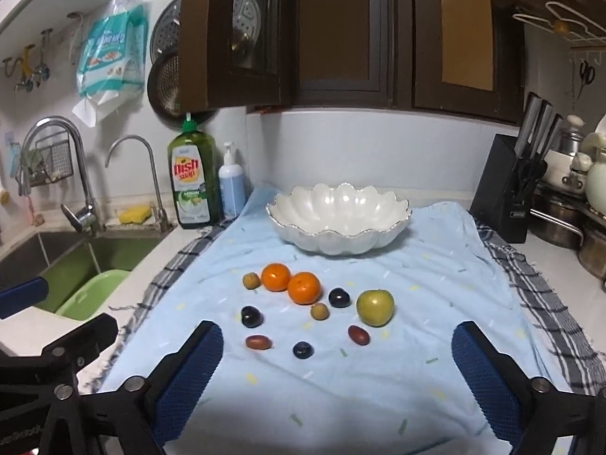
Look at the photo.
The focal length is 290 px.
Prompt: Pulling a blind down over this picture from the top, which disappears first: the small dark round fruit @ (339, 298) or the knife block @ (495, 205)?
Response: the knife block

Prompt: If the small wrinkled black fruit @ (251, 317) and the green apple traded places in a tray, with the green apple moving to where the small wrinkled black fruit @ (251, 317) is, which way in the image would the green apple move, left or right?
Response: left

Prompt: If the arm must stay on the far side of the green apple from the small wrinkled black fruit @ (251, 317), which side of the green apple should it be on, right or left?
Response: right

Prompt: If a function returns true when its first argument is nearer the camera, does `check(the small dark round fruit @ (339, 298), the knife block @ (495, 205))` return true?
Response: yes

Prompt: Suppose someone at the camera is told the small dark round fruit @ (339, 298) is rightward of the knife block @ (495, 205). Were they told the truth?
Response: no

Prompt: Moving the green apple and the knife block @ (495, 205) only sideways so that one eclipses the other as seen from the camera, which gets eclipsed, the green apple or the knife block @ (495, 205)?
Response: the knife block

